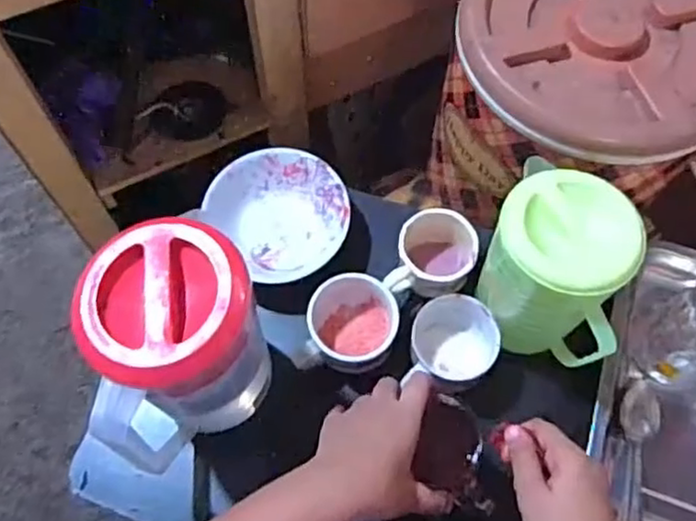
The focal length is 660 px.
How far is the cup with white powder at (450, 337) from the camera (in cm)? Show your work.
Endpoints: (452, 293), (453, 393)
Physical size ≈ 9.8 cm
Size in pixels = sqrt((453 - 452)^2 + (393 - 293)^2) = 100 px
Depth = focal length * physical size / size in pixels = 660 * 9.8 / 100 = 64.7 cm
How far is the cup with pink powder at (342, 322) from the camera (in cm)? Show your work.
Endpoints: (305, 320), (400, 320)
Physical size ≈ 9.4 cm
Size in pixels = 400 - 305 = 95 px
Depth = focal length * physical size / size in pixels = 660 * 9.4 / 95 = 65.3 cm
